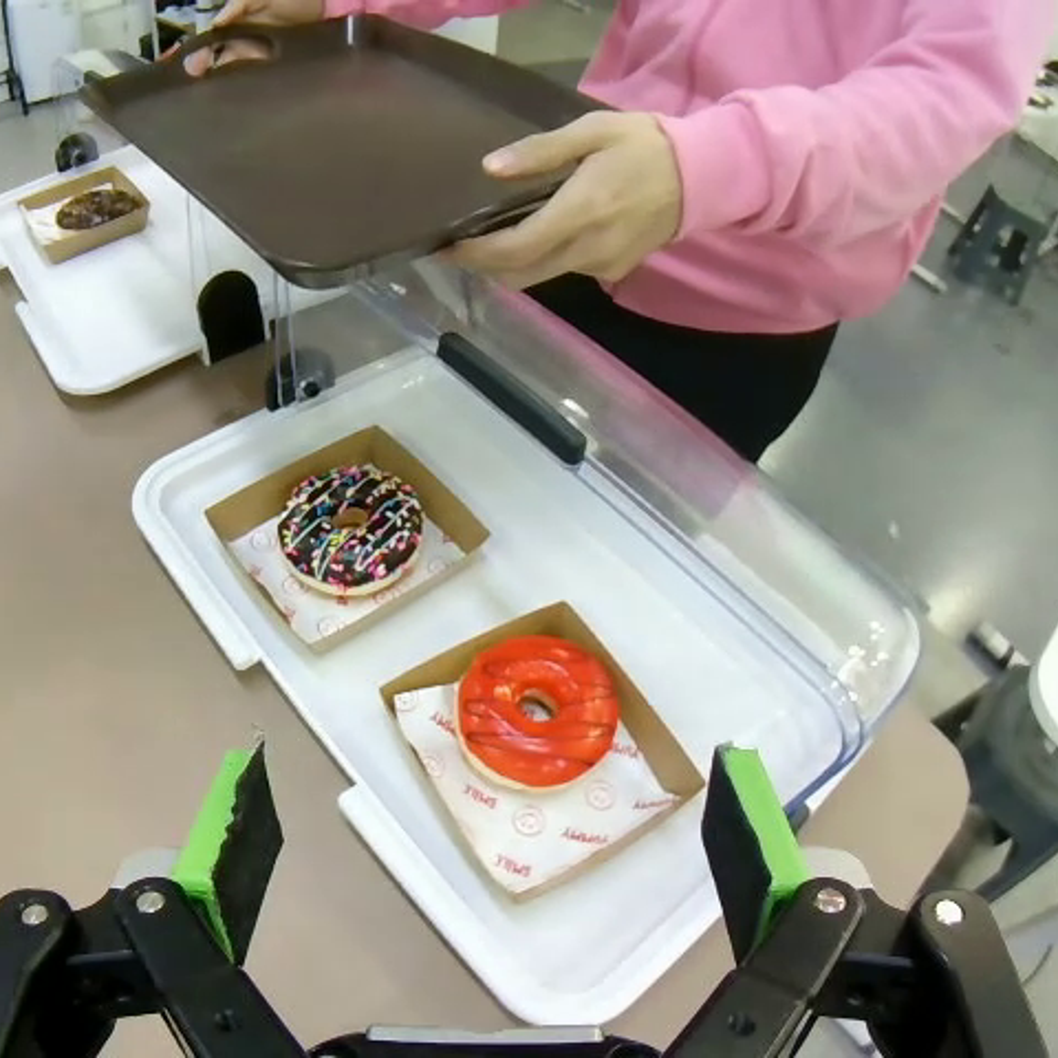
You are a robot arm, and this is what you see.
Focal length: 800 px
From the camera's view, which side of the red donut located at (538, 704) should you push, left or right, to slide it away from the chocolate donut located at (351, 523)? left
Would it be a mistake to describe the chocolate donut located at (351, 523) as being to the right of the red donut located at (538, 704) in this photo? yes
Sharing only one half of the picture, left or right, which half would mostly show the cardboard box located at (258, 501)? left
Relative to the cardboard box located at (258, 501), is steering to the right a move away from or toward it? away from
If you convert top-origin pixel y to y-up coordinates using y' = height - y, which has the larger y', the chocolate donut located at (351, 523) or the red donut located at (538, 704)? the chocolate donut
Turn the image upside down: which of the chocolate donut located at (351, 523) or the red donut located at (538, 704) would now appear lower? the chocolate donut
